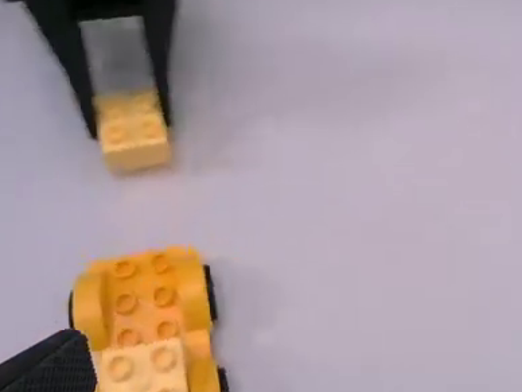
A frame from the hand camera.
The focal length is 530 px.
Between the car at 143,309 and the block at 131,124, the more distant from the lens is the block.
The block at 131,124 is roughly 3 centimetres across.
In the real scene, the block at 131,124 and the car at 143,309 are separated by 10 centimetres, point to point.
